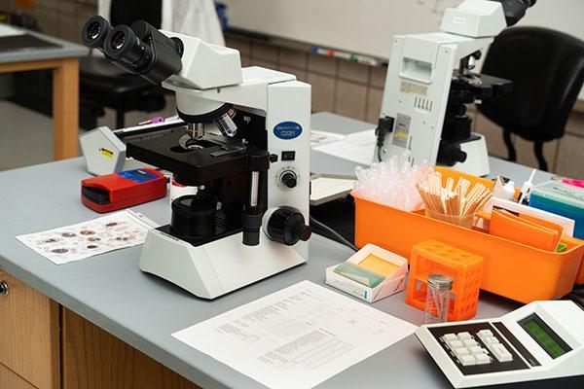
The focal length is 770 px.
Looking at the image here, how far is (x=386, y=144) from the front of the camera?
7.13ft

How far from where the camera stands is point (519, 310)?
131 cm

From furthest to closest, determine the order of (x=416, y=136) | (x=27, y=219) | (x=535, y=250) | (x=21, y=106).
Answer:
1. (x=21, y=106)
2. (x=416, y=136)
3. (x=27, y=219)
4. (x=535, y=250)

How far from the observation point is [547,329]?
1.24 m

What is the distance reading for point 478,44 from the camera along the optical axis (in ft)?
6.86

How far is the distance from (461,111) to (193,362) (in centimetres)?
125

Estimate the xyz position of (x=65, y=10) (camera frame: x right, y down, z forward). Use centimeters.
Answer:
(-152, -124, 516)

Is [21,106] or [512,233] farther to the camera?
[21,106]

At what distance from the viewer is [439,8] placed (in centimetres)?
328

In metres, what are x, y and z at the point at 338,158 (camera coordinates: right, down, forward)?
(0.14, -0.11, 2.27)

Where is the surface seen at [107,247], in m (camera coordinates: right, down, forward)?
(-0.38, 0.11, 1.58)

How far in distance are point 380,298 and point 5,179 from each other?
3.33 feet

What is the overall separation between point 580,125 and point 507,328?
6.71 ft

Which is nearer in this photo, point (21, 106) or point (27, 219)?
point (27, 219)

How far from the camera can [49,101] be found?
5.20 metres

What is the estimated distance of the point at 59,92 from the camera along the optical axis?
11.2 ft

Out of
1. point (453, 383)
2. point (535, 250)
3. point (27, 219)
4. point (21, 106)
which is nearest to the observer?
point (453, 383)

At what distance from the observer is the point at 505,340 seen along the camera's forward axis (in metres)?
1.23

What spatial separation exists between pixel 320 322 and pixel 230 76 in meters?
0.46

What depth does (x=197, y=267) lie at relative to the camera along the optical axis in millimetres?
1388

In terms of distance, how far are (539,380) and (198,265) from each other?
61 cm

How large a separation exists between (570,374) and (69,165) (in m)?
1.40

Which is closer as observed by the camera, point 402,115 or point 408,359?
point 408,359
